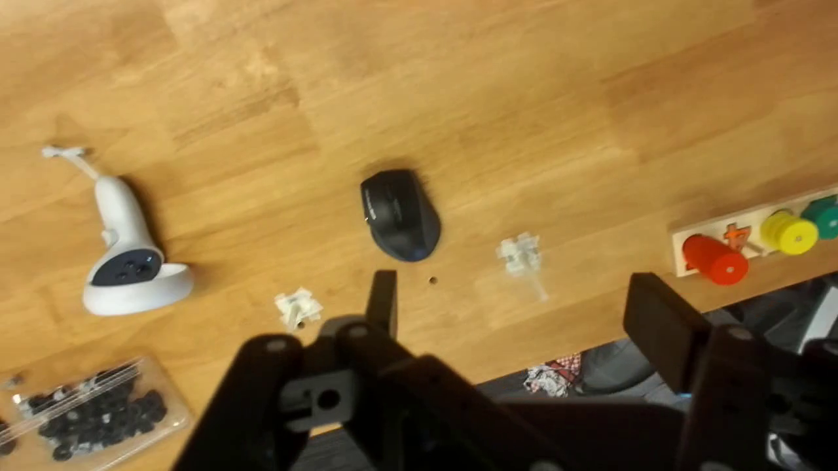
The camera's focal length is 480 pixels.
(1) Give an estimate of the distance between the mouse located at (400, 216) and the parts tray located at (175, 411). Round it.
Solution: 15 inches
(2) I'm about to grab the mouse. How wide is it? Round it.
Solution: 3 inches
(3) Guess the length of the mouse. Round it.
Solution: 4 inches
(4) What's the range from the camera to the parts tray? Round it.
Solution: 22 inches
